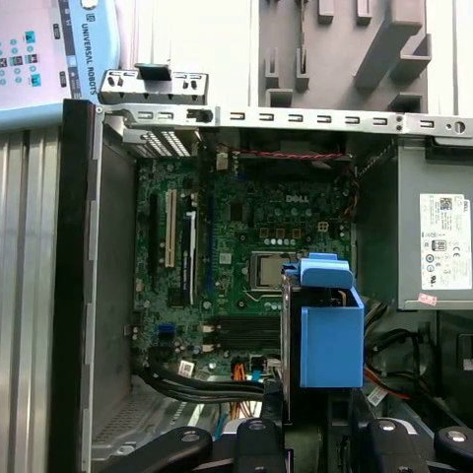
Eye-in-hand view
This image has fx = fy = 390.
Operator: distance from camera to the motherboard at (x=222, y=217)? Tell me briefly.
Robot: 44.4cm from the camera.
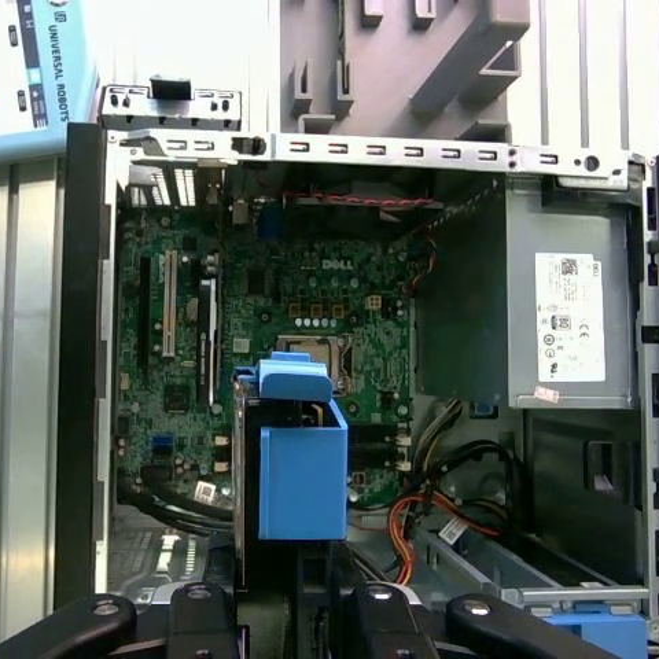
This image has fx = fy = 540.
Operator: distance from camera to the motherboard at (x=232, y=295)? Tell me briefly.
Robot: 45.4cm from the camera.
